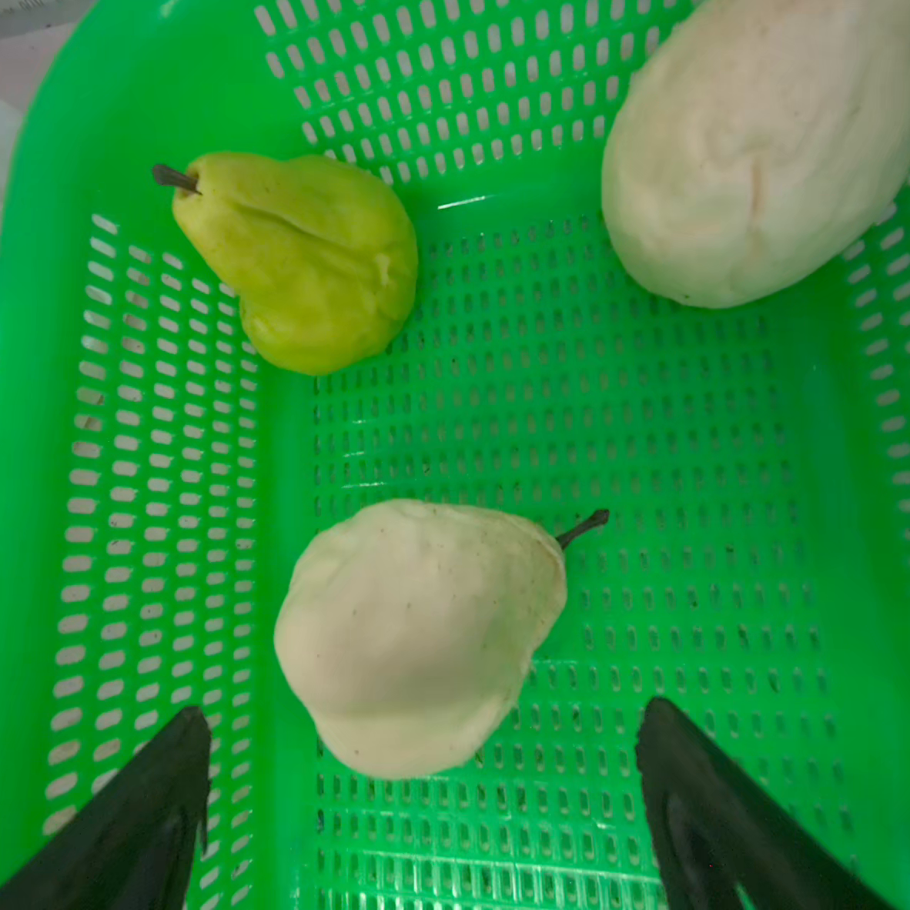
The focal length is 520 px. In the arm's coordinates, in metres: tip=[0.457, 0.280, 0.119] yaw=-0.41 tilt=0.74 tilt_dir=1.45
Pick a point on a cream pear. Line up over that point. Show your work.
Cream pear: pixel (414, 633)
Where the gripper would land: (451, 698)
Error right in the image ≈ -0.007 m
Error up in the image ≈ 0.014 m
Image right, in the arm's axes = (cos(yaw), sin(yaw)) = (cos(-0.41), sin(-0.41)) = (0.917, -0.399)
Image up, in the arm's axes = (-sin(yaw), cos(yaw)) = (0.399, 0.917)
Move = error right · image right + error up · image up = -0.007 · (0.917, -0.399) + 0.014 · (0.399, 0.917) = (-0.001, 0.016) m
Target = tip + move = (0.457, 0.280) + (-0.001, 0.016) = (0.456, 0.296) m
Distance to move = √((-0.001)² + 0.016²) = 0.016 m
Lined up to begin with (within 0.02 m)? 0.016 < 0.02, so yes
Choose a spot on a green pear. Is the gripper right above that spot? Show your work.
Green pear: pixel (302, 258)
Where the gripper would land: (451, 698)
Error right in the image ≈ -0.043 m
Error up in the image ≈ 0.111 m
Image right, in the arm's axes = (cos(yaw), sin(yaw)) = (cos(-0.41), sin(-0.41)) = (0.917, -0.399)
Image up, in the arm's axes = (-sin(yaw), cos(yaw)) = (0.399, 0.917)
Move = error right · image right + error up · image up = -0.043 · (0.917, -0.399) + 0.111 · (0.399, 0.917) = (0.005, 0.119) m
Target = tip + move = (0.457, 0.280) + (0.005, 0.119) = (0.462, 0.399) m
Distance to move = √(0.005² + 0.119²) = 0.119 m
Lined up (within 0.02 m)? 0.119 ≥ 0.02, so no
